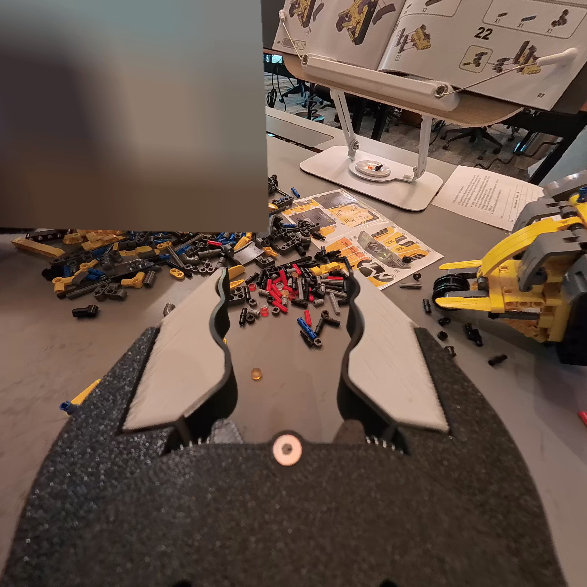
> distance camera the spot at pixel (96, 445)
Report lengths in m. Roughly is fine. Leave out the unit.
0.06
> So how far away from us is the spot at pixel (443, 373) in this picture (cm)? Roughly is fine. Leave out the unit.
7
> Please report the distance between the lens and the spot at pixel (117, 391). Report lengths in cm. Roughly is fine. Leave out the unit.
7
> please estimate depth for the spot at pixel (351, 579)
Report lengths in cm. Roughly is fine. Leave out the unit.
4
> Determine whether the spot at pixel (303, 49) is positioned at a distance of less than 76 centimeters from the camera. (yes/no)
yes
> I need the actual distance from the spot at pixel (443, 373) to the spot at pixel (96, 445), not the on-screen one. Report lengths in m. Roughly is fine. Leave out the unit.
0.09
